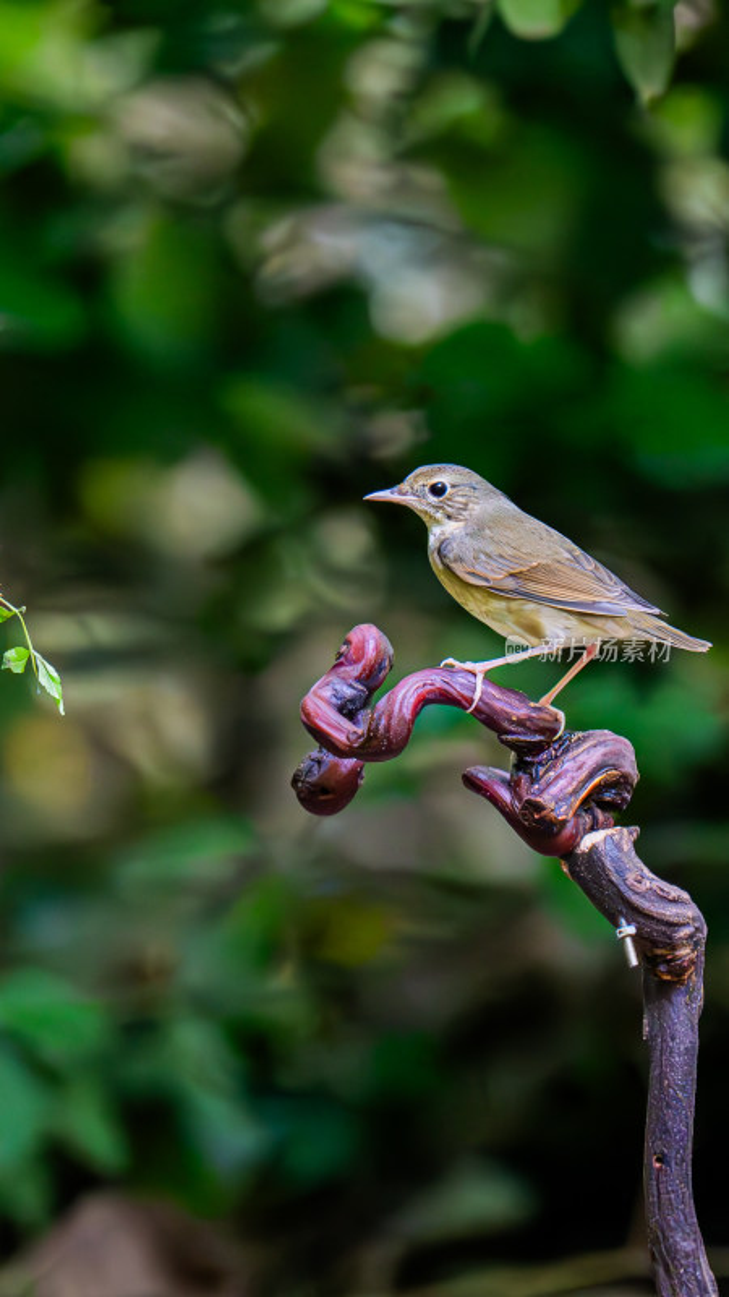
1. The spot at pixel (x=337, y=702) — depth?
63.4 centimeters, roughly.
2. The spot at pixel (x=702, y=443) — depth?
108.3 centimeters, roughly.
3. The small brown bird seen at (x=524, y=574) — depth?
72.8 centimeters, roughly.
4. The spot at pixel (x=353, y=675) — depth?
64.3 centimeters, roughly.
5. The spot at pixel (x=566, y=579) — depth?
72.4 centimeters, roughly.
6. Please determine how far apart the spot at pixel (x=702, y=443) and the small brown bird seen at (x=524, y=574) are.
Close to 38.5 centimeters.
